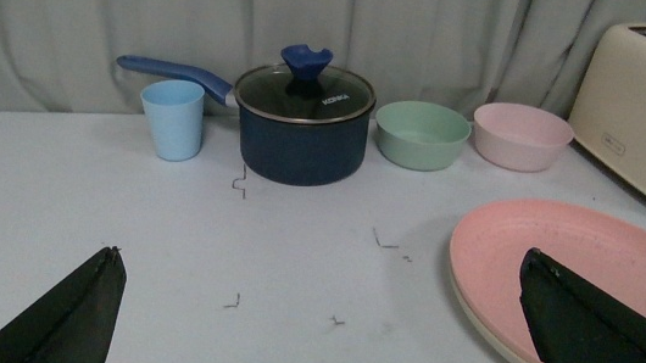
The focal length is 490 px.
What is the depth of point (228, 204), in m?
0.547
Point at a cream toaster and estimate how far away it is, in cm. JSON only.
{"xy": [628, 94], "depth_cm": 57.3}
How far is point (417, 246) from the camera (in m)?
0.489
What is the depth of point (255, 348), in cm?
38.4
